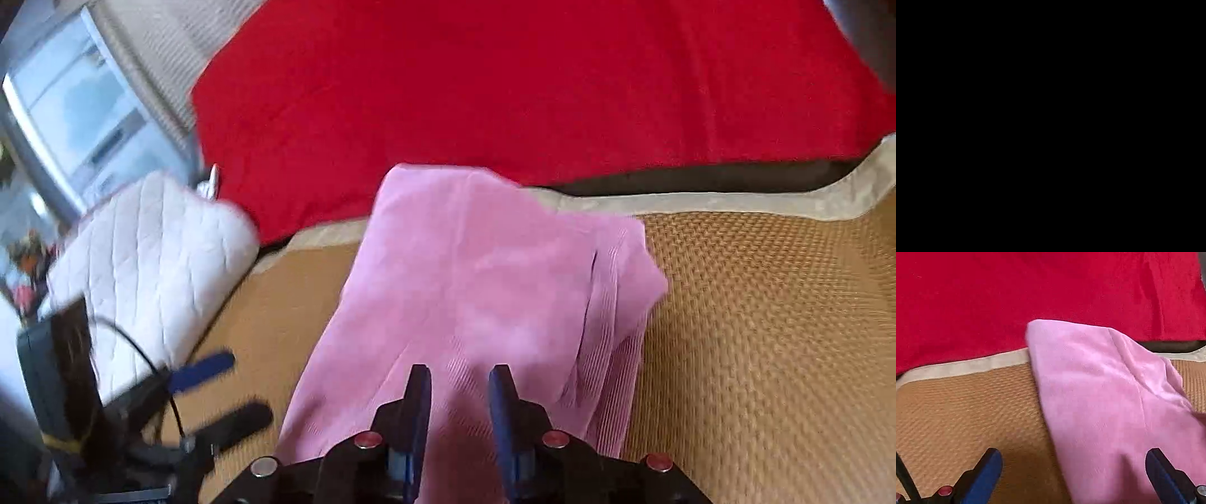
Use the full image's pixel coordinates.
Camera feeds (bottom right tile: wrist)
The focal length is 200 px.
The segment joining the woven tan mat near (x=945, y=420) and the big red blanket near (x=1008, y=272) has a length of 34.1 centimeters.
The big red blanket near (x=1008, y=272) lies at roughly 40.3 centimeters from the camera.
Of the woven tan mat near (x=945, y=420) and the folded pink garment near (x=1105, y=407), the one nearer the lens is the folded pink garment.
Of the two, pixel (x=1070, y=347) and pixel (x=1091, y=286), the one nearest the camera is pixel (x=1070, y=347).
